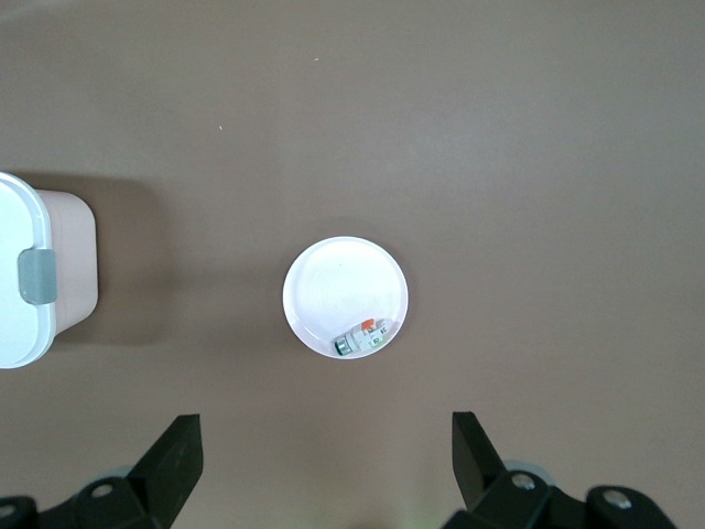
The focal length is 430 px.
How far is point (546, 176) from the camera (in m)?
0.605
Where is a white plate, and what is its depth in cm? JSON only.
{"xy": [344, 281], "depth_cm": 63.5}
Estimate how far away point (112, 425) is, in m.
0.689
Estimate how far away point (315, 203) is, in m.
0.623
